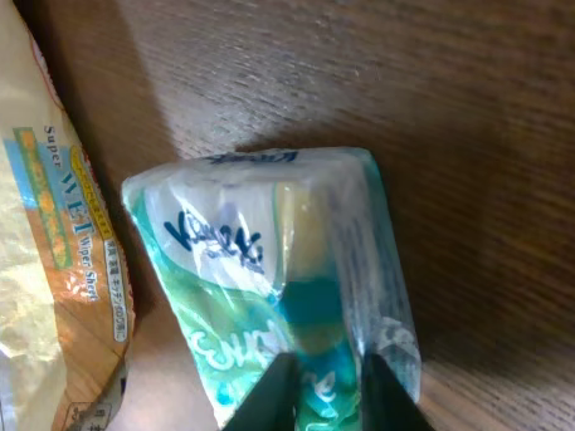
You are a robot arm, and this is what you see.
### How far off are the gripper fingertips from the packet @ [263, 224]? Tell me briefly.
The packet @ [263, 224] sits 42mm from the gripper's fingertips.

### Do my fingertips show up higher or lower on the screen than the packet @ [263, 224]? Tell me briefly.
The fingertips are lower in the picture.

